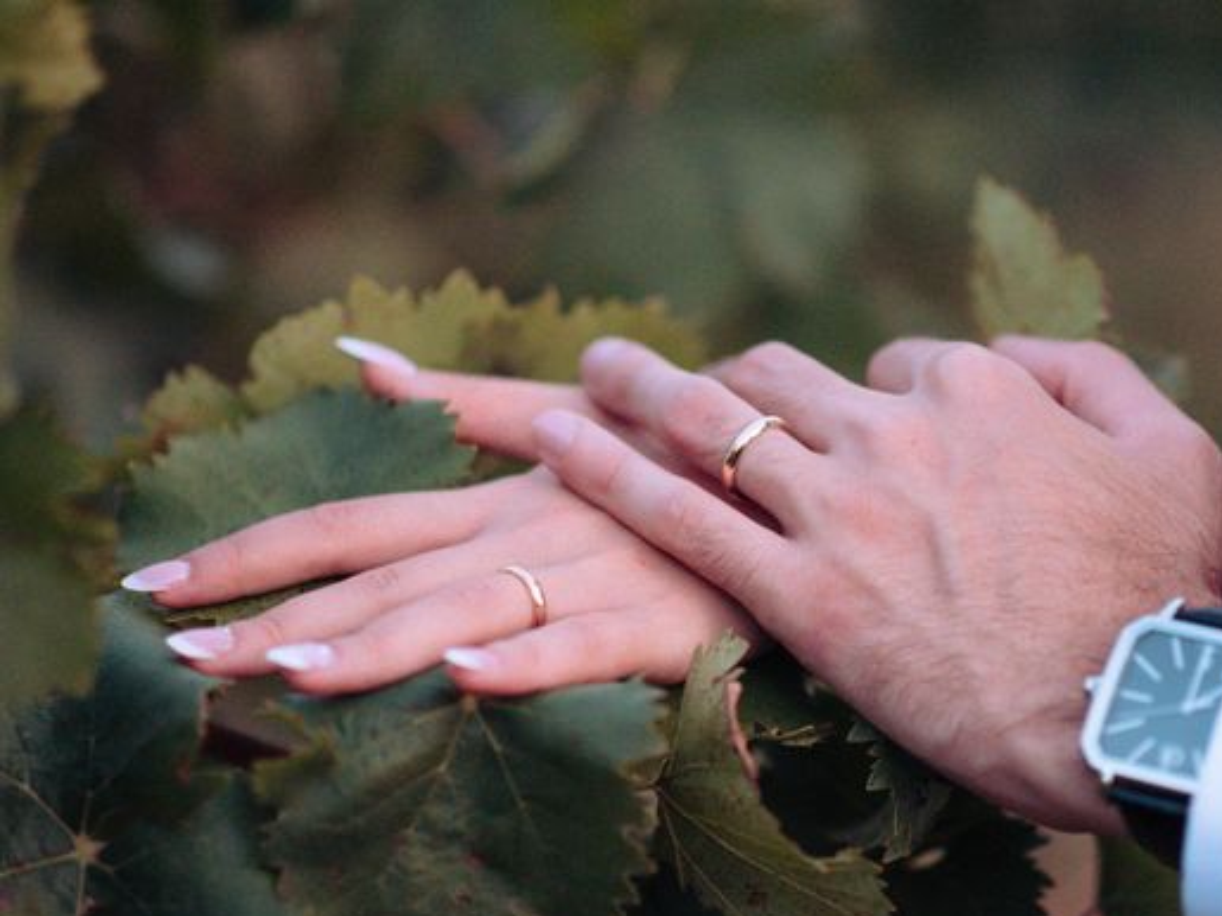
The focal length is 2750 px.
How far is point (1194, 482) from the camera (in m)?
0.701
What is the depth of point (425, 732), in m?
0.594
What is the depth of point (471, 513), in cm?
67.7
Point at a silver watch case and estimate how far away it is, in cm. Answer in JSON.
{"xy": [1109, 691], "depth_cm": 60.8}
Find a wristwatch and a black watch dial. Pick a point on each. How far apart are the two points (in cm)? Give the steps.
Wristwatch: pixel (1163, 715), depth ≈ 60.3 cm
Black watch dial: pixel (1168, 703), depth ≈ 60.4 cm
Gap across the image ≈ 0.3 cm
Depth gap = 60.4 − 60.3 = 0.1 cm
Straight-line distance = √(gap across the image² + depth gap²) = √(0.3² + 0.1²) = 0.3 cm
